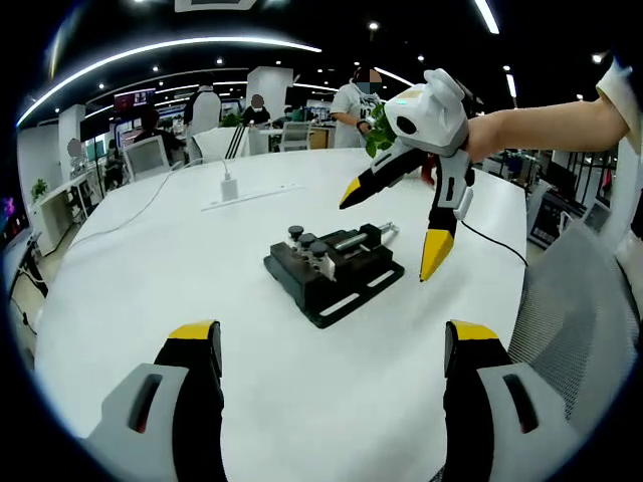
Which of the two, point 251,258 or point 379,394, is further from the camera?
point 251,258

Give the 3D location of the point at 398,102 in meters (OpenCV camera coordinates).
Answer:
(0.065, -0.125, 0.167)

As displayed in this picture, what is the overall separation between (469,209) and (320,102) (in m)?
5.99

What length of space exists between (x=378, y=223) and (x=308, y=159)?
666 millimetres

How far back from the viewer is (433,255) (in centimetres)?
16.4

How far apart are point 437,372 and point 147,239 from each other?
0.50 metres

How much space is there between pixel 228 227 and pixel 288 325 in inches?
9.64

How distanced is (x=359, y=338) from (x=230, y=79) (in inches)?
262.30

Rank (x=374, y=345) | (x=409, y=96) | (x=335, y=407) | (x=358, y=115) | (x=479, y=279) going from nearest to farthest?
1. (x=335, y=407)
2. (x=409, y=96)
3. (x=374, y=345)
4. (x=479, y=279)
5. (x=358, y=115)

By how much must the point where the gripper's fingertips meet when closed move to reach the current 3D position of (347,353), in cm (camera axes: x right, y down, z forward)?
(1.3, 5.3, 6.1)

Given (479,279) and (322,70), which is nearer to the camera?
(479,279)

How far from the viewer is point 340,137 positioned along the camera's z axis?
1.61 m

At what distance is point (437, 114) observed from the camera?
0.488 ft

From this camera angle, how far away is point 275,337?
18.7 centimetres

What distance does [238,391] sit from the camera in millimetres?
131

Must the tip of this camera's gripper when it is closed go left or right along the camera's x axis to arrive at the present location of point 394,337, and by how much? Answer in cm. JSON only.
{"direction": "right", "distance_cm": 6.3}

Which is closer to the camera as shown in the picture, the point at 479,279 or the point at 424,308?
the point at 424,308

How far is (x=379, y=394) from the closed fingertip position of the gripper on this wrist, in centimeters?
8.9

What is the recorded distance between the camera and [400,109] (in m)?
0.17

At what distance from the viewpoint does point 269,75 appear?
4284 millimetres

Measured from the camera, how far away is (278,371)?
0.512 ft

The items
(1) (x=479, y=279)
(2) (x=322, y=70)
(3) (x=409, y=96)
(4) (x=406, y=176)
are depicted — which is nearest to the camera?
(3) (x=409, y=96)

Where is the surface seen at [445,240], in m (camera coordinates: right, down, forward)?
(0.099, 0.005, 0.162)

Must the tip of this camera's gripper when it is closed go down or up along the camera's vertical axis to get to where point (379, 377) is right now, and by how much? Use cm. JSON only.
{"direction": "down", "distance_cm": 6.8}

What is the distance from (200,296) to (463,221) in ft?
1.84

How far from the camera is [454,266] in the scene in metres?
0.30

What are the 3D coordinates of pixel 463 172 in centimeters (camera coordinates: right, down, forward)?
(12.7, -5.9, 16.7)
